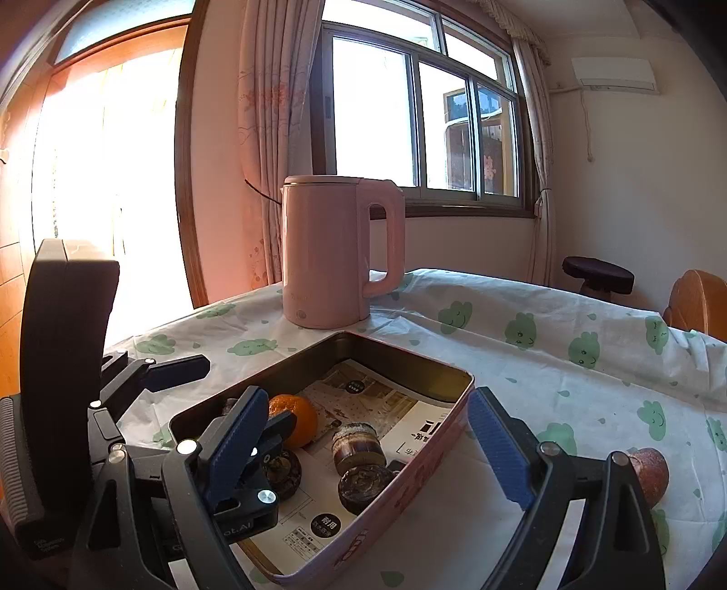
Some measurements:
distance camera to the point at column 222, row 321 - 39 centimeters
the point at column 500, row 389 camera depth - 25 centimeters
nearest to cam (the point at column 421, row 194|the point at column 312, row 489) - the point at column 312, row 489
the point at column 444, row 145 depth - 143 centimeters
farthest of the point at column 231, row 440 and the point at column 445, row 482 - the point at column 445, row 482
